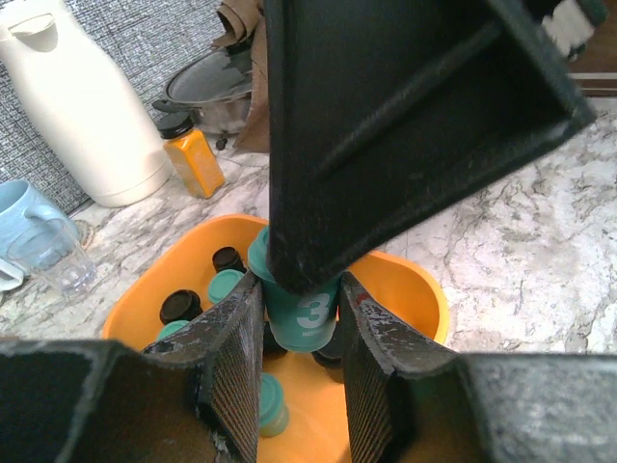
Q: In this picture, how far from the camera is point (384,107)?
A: Depth: 80 mm.
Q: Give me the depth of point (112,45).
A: About 599 mm.
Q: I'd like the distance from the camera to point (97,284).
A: I'd say 435 mm.
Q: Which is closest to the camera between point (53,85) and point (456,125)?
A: Point (456,125) sits closer.
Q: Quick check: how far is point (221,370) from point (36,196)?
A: I'd say 493 mm.
